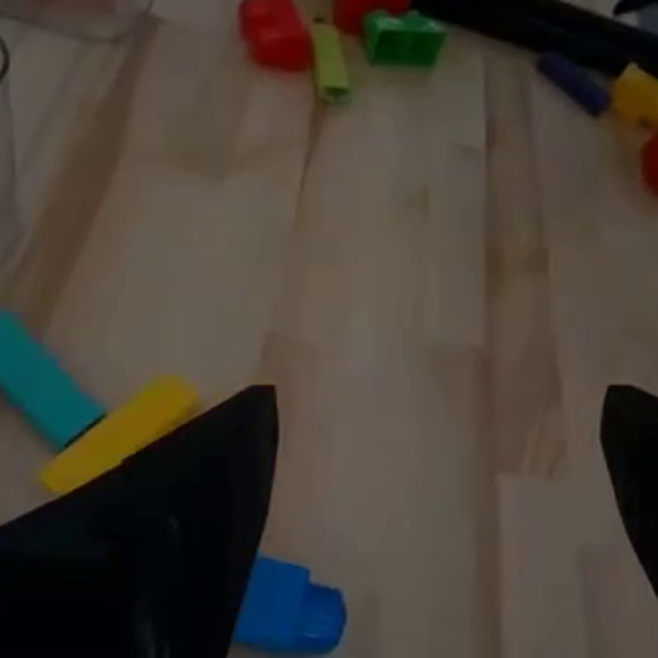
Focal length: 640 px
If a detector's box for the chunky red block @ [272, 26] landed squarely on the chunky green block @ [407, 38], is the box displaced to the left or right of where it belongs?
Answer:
right
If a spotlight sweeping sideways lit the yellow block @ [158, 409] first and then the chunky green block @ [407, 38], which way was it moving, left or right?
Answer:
right
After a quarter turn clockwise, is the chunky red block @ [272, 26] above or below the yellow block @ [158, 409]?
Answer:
below
